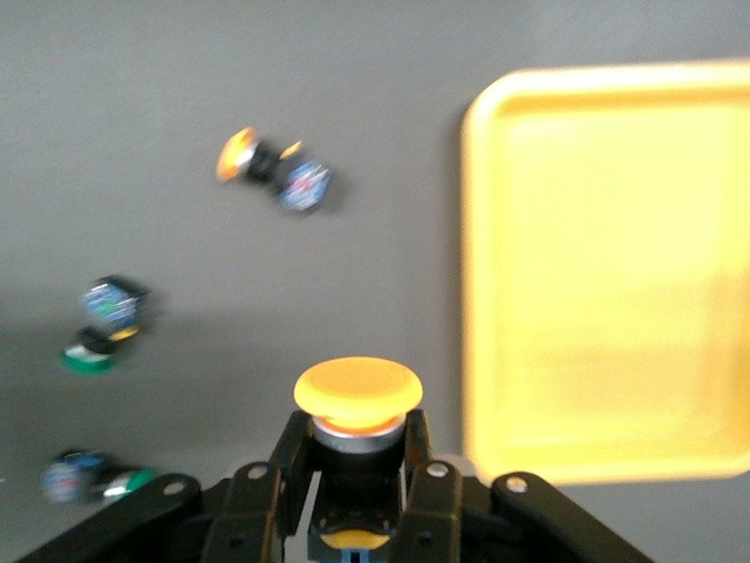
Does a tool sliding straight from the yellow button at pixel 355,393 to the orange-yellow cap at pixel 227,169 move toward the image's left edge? yes
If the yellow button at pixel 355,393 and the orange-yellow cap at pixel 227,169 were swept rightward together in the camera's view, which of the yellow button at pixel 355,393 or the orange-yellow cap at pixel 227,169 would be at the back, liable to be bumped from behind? the orange-yellow cap
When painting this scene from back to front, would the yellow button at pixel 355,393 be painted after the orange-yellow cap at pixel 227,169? yes
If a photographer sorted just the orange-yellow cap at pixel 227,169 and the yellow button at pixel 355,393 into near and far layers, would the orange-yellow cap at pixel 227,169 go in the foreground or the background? the background
